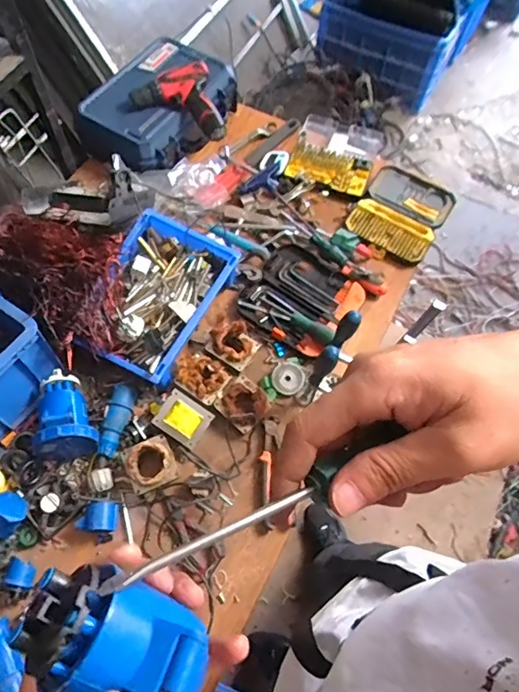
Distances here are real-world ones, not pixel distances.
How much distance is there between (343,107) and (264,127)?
139.9cm

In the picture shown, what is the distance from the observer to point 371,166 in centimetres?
119.7

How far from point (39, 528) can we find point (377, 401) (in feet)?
2.44

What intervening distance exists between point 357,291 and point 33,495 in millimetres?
736

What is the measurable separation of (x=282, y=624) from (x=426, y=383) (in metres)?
1.36

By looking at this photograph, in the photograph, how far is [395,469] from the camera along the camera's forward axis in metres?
0.20

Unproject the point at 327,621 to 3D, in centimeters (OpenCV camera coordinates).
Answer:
(8.2, 33.0, 56.4)

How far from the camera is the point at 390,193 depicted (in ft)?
3.84

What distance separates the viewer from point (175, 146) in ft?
3.67

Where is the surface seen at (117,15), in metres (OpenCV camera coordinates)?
(-0.544, -1.251, 1.872)

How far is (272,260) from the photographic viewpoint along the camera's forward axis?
1.04m

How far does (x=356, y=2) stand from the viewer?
2434mm

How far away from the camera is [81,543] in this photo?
778mm

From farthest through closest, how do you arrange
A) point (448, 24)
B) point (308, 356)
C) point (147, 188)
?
point (448, 24) > point (147, 188) > point (308, 356)

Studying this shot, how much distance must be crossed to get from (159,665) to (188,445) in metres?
0.68

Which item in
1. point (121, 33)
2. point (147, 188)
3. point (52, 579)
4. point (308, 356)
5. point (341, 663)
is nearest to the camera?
point (52, 579)

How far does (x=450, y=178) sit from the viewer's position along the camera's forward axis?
264.9 centimetres

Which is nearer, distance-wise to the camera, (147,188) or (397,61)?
(147,188)

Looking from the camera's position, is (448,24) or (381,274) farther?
(448,24)

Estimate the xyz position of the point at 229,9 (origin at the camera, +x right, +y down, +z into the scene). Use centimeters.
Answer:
(-14.0, -151.4, 226.0)

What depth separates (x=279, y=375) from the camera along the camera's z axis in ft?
3.04

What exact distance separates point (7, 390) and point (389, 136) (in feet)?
7.85

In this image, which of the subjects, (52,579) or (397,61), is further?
(397,61)
